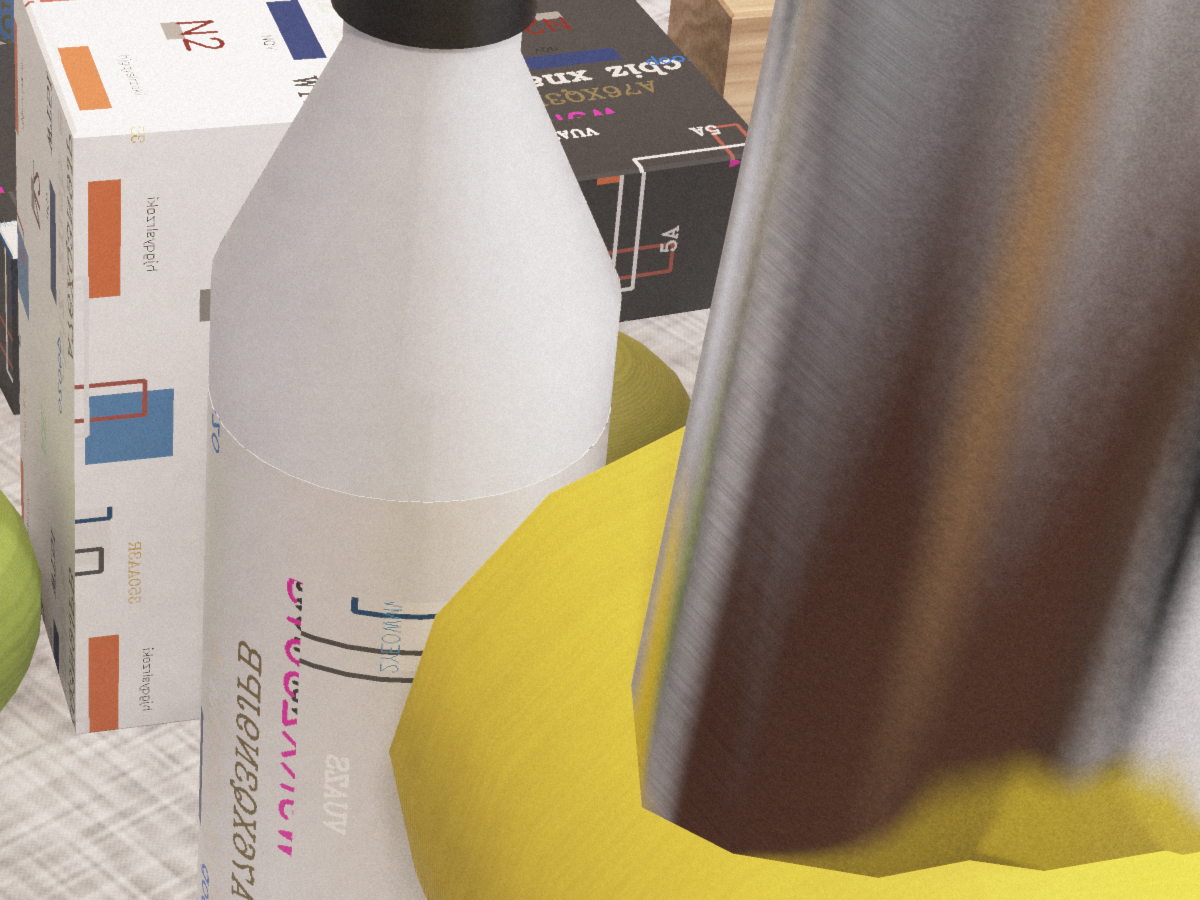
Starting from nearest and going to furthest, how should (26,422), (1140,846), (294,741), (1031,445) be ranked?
(1031,445) < (1140,846) < (294,741) < (26,422)

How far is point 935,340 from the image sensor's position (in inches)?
14.00

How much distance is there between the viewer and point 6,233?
71.3 cm

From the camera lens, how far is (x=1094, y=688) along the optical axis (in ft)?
1.217

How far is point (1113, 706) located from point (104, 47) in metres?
0.282

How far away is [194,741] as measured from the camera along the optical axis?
25.33 inches

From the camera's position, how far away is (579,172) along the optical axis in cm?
75.4

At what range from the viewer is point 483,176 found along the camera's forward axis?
19.48 inches

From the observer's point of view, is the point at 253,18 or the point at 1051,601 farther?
the point at 253,18

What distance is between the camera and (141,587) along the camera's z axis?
0.627 metres

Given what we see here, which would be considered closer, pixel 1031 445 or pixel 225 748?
pixel 1031 445

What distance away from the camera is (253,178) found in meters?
0.586

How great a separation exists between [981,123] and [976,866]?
89mm

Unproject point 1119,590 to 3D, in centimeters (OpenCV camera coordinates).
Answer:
(5.5, 1.5, 36.4)

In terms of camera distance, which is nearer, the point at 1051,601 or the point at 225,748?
the point at 1051,601

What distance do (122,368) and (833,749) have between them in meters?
0.246

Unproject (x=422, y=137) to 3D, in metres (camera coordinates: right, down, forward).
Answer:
(-0.025, -0.045, 0.492)

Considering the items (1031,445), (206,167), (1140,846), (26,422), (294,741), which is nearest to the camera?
(1031,445)

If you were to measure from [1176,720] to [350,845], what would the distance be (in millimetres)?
199

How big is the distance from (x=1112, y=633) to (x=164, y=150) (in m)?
0.256

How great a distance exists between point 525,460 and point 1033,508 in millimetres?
161

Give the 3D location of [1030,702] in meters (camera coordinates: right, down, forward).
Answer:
(0.047, 0.027, 0.373)

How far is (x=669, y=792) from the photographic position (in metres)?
0.407
